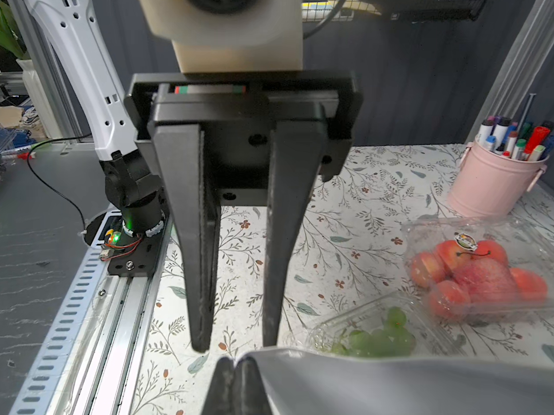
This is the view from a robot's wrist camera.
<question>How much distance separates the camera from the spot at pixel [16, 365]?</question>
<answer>Around 0.315 meters.</answer>
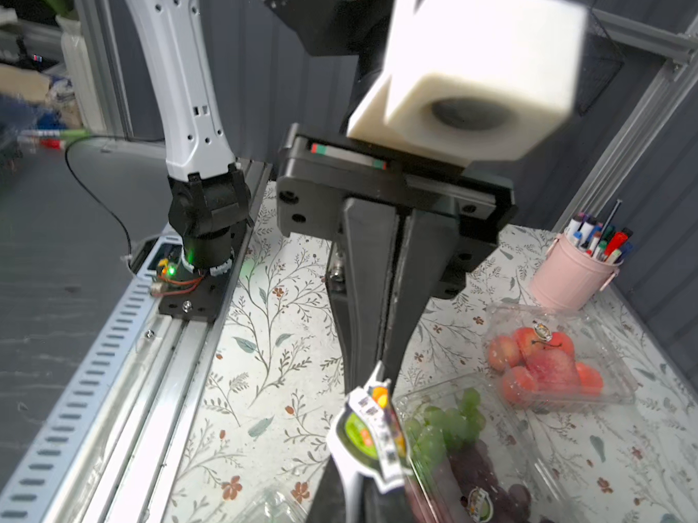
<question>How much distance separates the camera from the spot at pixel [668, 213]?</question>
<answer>Around 0.638 meters.</answer>
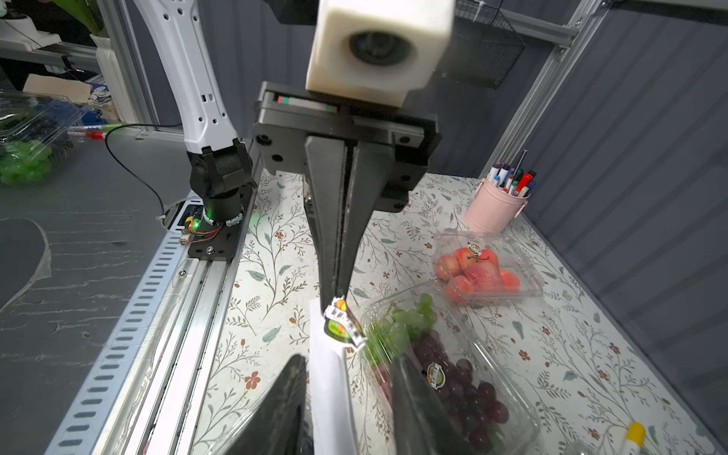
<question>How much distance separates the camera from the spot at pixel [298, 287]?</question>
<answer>Around 0.421 meters.</answer>
